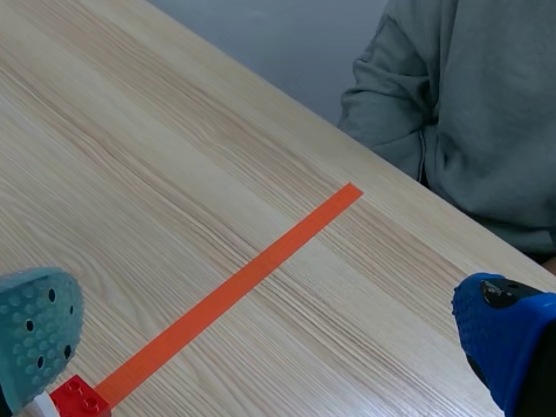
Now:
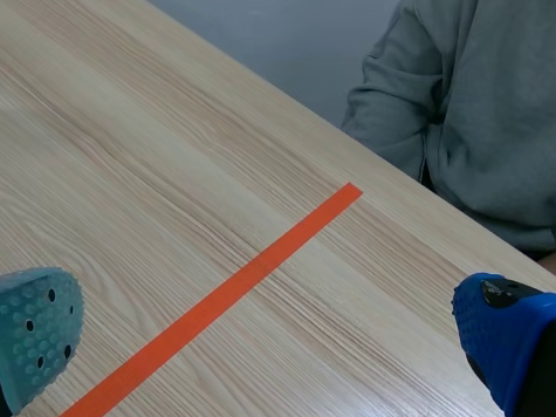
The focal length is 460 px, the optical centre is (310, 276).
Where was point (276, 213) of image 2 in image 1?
[277, 214]
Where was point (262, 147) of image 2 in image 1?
[262, 147]
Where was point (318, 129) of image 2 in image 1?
[319, 130]
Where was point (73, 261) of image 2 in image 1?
[73, 261]
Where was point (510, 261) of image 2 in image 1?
[512, 262]
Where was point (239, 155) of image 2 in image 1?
[239, 155]
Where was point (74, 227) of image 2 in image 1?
[74, 228]
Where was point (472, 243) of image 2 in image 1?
[472, 243]
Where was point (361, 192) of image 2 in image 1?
[361, 192]
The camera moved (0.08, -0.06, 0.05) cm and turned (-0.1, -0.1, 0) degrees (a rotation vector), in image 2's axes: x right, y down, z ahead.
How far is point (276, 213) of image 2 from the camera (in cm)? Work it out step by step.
Match in image 1: (277, 214)
Lens distortion: small
Corrected for the turn = (277, 214) rotated by (0.1, 0.1, 0) degrees = (278, 213)
Parallax in x = 278 - 276 = 2 px, too small to triangulate
Depth ≈ 43.5 cm
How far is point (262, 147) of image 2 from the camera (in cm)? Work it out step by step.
Match in image 1: (262, 147)
Lens distortion: small
Corrected for the turn = (262, 147) rotated by (0.1, 0.1, 0) degrees = (263, 146)
Parallax in x = 263 - 262 = 1 px, too small to triangulate
Depth ≈ 48.4 cm
